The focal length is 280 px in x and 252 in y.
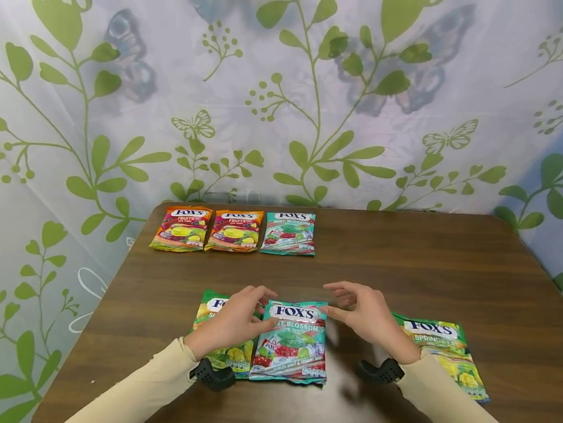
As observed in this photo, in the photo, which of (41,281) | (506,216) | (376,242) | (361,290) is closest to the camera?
(361,290)

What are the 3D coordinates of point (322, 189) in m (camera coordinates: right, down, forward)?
(0.115, -0.069, 0.785)

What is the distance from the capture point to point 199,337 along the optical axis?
388 millimetres

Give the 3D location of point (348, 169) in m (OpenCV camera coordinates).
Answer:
(0.173, -0.121, 0.719)

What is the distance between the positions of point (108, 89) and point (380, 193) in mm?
703

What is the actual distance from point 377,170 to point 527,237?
0.446 m

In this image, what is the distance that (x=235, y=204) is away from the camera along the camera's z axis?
2.999 feet

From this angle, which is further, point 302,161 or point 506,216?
point 506,216

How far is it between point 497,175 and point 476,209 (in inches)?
5.39

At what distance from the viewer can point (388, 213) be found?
82.0 centimetres

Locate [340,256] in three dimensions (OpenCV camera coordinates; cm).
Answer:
(14.5, 12.3, 68.4)

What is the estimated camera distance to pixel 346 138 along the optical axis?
655 millimetres

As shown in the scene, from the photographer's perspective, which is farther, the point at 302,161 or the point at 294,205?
the point at 294,205

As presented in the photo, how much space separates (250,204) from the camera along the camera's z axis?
90.3cm

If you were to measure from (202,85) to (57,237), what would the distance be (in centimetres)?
47.3

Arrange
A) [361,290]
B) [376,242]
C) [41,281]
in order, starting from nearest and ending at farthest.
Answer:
[361,290]
[41,281]
[376,242]

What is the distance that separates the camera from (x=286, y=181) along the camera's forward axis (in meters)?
0.791

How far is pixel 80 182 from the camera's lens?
24.14 inches

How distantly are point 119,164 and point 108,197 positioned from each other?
0.322ft

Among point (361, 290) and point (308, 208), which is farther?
point (308, 208)

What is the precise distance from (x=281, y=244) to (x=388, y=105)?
0.414 meters

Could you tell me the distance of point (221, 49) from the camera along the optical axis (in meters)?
0.541

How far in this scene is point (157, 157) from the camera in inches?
29.66
